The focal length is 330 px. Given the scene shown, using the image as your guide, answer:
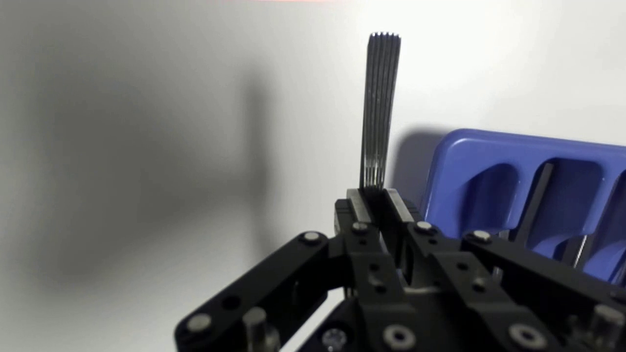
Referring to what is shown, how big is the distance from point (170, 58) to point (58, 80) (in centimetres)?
8.3

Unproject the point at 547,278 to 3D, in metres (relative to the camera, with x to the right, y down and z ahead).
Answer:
(0.070, 0.030, 0.098)

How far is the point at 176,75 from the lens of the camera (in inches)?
9.83

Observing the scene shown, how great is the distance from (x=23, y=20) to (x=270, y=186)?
20.8cm

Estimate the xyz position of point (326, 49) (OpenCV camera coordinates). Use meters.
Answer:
(0.014, -0.095, 0.253)

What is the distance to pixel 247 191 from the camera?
282 mm

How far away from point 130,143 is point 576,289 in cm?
27.8

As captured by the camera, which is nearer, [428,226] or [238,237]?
[428,226]

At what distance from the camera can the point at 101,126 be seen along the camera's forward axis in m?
0.26

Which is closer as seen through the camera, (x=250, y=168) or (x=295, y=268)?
(x=295, y=268)

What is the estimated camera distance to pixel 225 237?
294 mm

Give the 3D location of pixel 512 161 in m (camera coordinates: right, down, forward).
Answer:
(0.150, -0.010, 0.245)

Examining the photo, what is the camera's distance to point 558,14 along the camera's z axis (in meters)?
0.26

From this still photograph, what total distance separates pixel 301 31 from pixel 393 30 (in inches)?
2.75

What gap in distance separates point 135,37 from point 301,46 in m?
0.12

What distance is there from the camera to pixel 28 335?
305 mm

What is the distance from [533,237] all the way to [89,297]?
0.41m

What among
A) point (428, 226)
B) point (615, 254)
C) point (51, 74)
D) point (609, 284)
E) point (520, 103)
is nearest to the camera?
point (609, 284)

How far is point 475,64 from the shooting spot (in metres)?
0.27

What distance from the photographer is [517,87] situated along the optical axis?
27.4 centimetres

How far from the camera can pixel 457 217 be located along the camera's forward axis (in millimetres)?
306

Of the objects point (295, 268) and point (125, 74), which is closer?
point (295, 268)

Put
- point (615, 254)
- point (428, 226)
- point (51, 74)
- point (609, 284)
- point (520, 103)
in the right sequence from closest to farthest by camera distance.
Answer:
1. point (609, 284)
2. point (428, 226)
3. point (51, 74)
4. point (520, 103)
5. point (615, 254)
